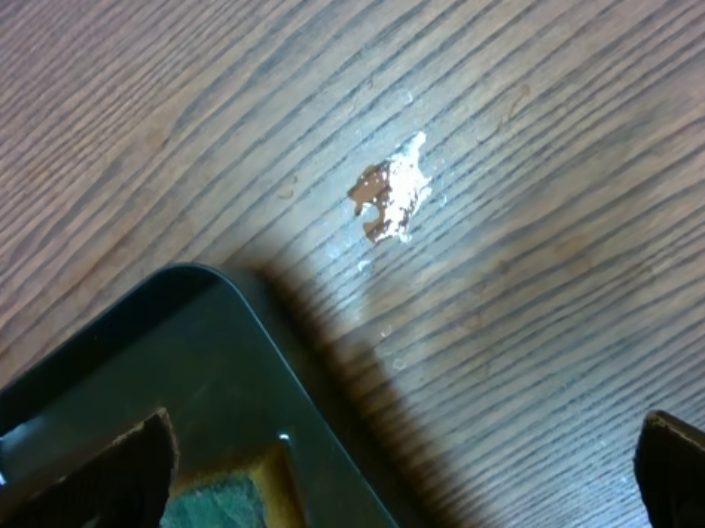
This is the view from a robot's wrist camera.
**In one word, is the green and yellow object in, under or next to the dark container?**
In

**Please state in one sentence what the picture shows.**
The picture shows a wood-grain surface with a small brown spill beside a dark tray, viewed between the dark tips of a gripper.

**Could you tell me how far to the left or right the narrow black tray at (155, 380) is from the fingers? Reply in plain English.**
Estimate: 4.5 inches left.

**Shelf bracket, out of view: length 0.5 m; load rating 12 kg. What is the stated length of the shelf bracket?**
The stated length of the shelf bracket is 0.5 m.

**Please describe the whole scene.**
A wood-grain surface fills most of the view, with a small, glossy brown spill near the upper middle. A dark tray with a rounded corner occupies the lower left and holds a green and yellow item. Dark gripper tips are visible at the lower edges of the image.

